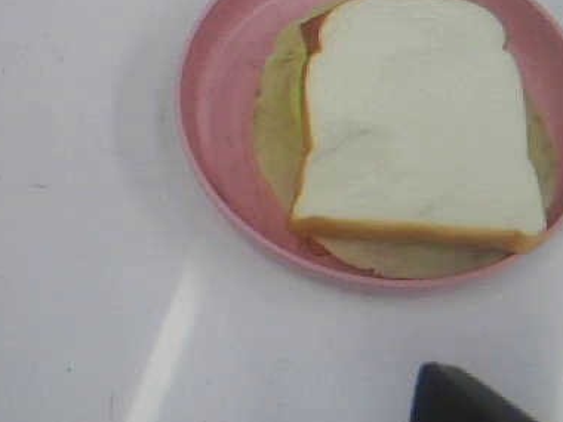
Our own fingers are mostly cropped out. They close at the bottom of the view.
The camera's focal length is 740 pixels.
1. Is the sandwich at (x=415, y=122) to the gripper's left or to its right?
right
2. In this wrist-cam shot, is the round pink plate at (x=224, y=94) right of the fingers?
yep
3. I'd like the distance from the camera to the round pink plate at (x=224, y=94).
~40.0 cm
